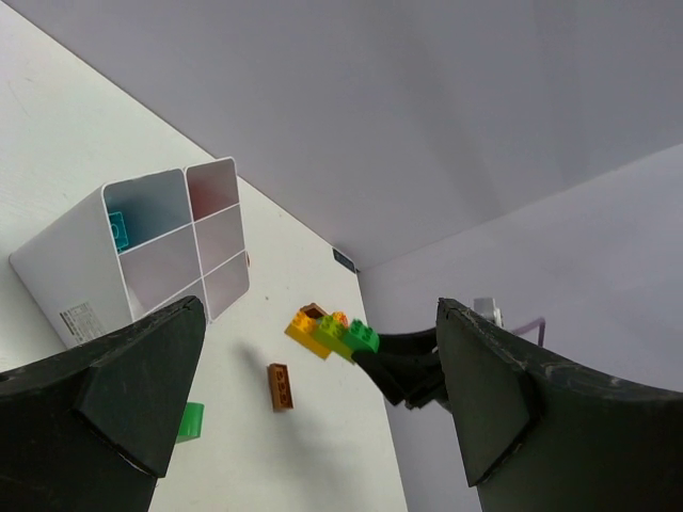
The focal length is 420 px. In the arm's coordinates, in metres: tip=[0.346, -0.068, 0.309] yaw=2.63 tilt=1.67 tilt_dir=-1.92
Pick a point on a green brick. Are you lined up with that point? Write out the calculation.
Green brick: at (361, 338)
Going straight down, the gripper lands: left of the image
Gap right in the image ≈ 0.265 m
Gap up in the image ≈ 0.226 m
Image right, in the arm's axes = (cos(yaw), sin(yaw)) = (cos(2.63), sin(2.63)) = (-0.872, 0.490)
Image up, in the arm's axes = (-sin(yaw), cos(yaw)) = (-0.490, -0.872)
Move = gap right × image right + gap up × image up = 0.265 × (-0.872, 0.490) + 0.226 × (-0.490, -0.872) = (-0.342, -0.067) m
New position = tip + move = (0.346, -0.068) + (-0.342, -0.067) = (0.004, -0.135) m
Distance to move = √((-0.342)² + (-0.067)²) = 0.349 m
Lined up (within 0.02 m)? 0.349 ≥ 0.02, so no
